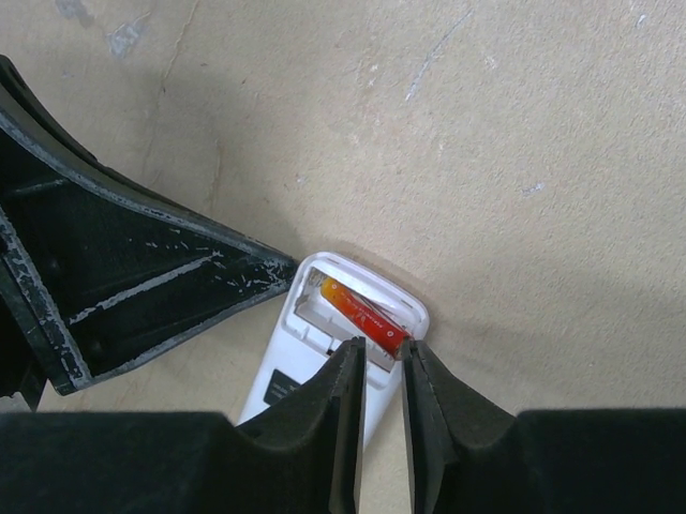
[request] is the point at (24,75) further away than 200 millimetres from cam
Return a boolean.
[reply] True
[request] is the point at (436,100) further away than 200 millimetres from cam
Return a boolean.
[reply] False
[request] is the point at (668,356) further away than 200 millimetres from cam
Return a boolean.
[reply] False
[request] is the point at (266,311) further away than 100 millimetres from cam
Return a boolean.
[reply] True
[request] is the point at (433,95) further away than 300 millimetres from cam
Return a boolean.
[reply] False
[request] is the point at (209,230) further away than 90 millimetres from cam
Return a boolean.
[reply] True
